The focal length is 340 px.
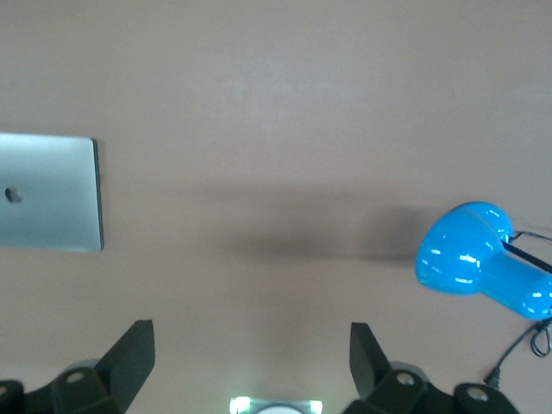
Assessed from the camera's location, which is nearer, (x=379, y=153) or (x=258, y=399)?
(x=379, y=153)

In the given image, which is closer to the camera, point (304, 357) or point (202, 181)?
point (202, 181)

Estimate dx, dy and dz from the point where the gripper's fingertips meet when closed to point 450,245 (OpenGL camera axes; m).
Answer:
(0.223, 0.014, -0.245)

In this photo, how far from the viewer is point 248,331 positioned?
67.2 cm

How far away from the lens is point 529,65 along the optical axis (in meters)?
0.552

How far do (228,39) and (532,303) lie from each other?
1.820 ft

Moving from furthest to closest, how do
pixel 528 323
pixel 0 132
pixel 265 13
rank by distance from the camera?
pixel 528 323
pixel 0 132
pixel 265 13

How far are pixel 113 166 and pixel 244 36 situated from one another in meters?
0.320

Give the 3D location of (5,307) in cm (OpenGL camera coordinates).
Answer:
(-54.6, -19.9, -66.3)

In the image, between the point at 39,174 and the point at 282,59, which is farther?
the point at 39,174

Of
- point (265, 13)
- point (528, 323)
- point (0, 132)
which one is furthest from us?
point (528, 323)

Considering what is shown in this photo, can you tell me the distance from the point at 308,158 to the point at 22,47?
512 mm

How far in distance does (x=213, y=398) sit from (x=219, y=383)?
0.133 feet

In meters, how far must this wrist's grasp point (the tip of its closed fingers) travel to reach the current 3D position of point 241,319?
0.532

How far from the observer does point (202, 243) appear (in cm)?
62.8

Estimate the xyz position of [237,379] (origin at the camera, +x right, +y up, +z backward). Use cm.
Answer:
(-8.5, -36.0, -70.0)

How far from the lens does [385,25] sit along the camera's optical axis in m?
0.540

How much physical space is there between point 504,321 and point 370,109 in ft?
1.651

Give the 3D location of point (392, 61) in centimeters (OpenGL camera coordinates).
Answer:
(18.9, 24.4, -55.2)

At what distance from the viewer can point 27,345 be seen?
0.684 meters

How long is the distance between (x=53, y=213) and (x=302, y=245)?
0.463 metres

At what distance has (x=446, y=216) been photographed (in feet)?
1.420

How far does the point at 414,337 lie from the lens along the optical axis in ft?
2.209

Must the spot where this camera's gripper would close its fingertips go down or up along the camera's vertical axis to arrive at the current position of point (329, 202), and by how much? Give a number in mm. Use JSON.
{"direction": "up", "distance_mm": 71}

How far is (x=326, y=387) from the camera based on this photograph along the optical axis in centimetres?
70.3

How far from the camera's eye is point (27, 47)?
21.69 inches

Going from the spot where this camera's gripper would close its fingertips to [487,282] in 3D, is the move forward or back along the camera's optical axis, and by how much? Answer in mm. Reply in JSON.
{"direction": "forward", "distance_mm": 231}
